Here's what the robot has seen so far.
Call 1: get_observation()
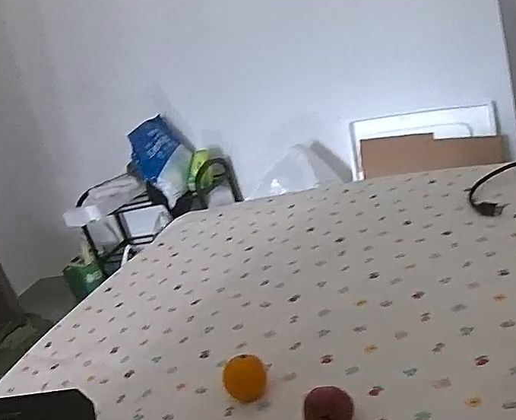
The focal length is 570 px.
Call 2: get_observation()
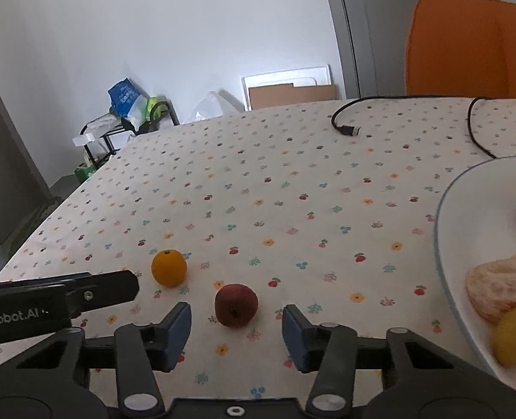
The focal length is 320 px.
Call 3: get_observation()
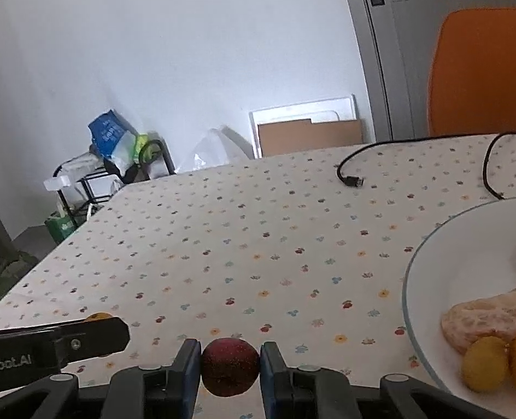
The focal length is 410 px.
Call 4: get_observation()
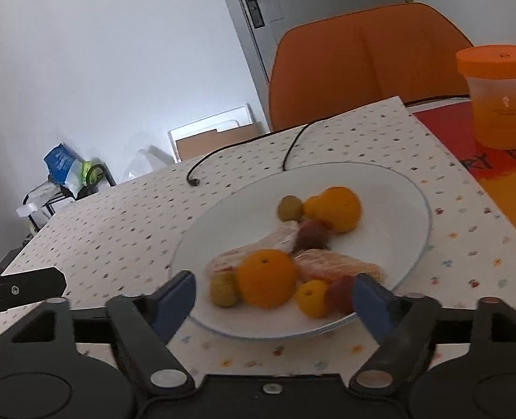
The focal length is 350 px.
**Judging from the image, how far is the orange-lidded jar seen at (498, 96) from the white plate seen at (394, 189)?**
6.8in

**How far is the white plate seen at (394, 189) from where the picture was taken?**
10.8in

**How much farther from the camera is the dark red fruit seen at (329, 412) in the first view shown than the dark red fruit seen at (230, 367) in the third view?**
5.0in

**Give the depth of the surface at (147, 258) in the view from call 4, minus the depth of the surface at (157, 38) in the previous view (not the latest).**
-52.9in

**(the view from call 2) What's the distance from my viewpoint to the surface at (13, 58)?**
68.1in

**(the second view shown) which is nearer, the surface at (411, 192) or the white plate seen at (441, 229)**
The white plate seen at (441, 229)

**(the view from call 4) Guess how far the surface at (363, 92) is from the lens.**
27.4in

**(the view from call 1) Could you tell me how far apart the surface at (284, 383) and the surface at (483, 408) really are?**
4.5in

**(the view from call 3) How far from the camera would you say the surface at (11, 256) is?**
93.1in

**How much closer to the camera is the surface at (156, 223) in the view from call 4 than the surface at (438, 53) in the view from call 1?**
46.2in

